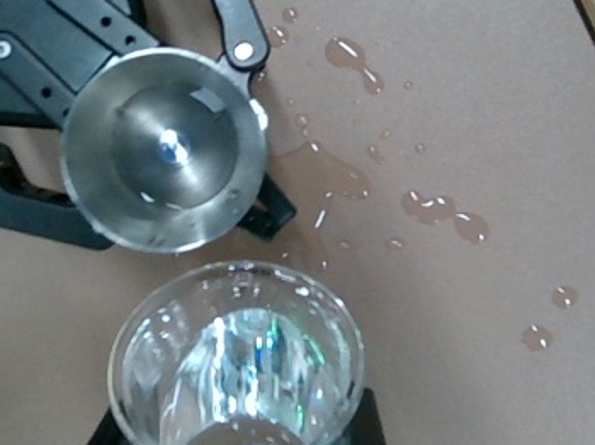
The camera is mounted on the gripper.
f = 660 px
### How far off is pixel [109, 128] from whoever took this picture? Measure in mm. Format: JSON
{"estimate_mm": 145}

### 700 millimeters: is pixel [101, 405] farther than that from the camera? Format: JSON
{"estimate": false}

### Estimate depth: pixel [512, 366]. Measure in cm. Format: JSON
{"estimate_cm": 29.8}

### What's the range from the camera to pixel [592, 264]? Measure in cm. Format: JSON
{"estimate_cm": 28.3}

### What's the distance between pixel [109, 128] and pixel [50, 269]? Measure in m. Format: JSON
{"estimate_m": 0.184}

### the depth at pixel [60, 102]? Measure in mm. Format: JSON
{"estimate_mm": 163}

